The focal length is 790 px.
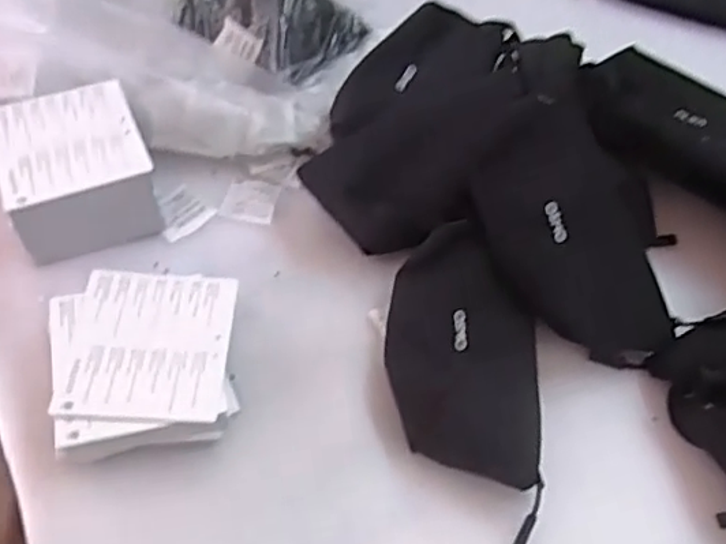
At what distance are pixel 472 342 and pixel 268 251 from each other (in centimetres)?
16.4

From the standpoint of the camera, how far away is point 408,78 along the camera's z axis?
2.046 ft

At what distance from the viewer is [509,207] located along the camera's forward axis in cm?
52.8

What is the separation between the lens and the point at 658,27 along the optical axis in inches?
30.93

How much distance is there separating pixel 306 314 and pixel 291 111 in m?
0.173

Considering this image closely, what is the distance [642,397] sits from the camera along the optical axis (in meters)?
0.507

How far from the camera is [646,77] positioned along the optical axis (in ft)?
2.167

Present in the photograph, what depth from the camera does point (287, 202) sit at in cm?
59.4

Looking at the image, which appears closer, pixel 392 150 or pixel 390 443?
pixel 390 443

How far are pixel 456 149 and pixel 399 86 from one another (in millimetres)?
102

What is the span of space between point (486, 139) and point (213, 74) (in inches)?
8.51

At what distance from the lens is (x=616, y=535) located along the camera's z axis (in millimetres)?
452

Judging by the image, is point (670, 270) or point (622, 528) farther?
point (670, 270)

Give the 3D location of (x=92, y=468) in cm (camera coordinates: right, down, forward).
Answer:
(-15.1, 11.0, 45.3)

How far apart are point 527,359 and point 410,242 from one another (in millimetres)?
116

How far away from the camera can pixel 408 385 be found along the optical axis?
0.486 m

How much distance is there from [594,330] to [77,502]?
329 mm

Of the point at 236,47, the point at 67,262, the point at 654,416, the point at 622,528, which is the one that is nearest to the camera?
the point at 622,528

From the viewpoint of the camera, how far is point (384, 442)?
472mm

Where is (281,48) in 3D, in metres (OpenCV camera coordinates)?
(-0.063, -0.175, 0.611)

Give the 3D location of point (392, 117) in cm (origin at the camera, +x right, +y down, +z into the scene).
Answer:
(2.1, -11.1, 56.5)

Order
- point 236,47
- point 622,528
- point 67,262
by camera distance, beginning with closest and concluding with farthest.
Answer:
point 622,528 → point 67,262 → point 236,47
